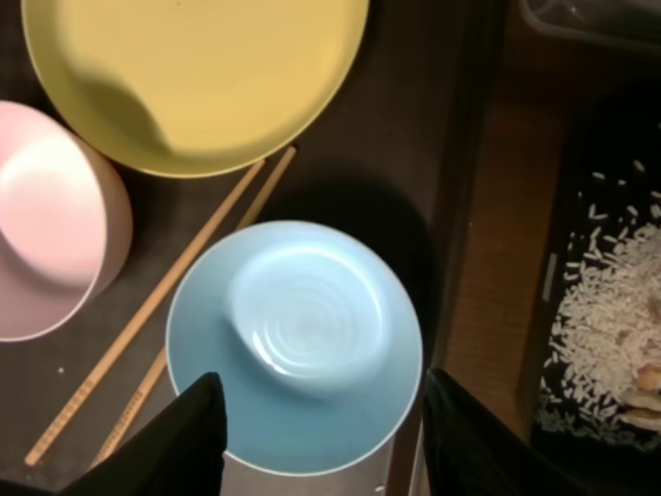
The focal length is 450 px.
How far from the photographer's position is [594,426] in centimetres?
24.0

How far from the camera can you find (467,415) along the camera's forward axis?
7.3 cm

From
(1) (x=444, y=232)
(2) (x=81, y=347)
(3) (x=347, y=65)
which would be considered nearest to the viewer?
(3) (x=347, y=65)

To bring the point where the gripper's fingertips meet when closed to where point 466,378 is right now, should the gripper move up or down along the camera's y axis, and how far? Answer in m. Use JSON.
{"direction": "down", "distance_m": 0.037}

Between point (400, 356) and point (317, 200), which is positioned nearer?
point (400, 356)

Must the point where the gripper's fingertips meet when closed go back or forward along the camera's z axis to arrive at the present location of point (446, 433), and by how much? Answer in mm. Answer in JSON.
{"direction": "back", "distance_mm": 17}

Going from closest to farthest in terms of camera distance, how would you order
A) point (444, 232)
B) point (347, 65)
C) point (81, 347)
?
point (347, 65) < point (444, 232) < point (81, 347)

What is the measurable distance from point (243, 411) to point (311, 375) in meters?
0.04

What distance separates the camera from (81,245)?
26.2cm

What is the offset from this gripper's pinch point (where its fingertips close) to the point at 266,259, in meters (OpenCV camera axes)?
(-0.032, -0.028, 0.150)

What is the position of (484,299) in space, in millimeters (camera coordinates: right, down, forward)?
(82, 28, 242)

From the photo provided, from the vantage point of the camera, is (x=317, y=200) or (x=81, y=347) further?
(x=81, y=347)

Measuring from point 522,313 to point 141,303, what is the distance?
21.5 centimetres

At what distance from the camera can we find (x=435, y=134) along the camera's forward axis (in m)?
0.24

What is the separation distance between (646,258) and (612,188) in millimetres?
39

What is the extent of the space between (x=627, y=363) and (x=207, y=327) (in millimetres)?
217

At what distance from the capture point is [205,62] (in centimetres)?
24.5

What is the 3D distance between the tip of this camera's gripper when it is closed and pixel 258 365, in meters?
0.17

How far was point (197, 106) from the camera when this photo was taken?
0.811 ft

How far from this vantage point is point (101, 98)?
0.818ft

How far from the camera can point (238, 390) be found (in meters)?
0.24

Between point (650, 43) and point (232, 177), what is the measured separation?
0.22 m

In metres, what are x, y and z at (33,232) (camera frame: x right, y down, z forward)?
(-0.181, -0.010, 0.264)

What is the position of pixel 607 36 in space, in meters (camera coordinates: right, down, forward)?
(0.137, -0.105, 0.224)

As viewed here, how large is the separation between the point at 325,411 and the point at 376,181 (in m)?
0.13

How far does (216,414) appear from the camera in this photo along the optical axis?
0.09 m
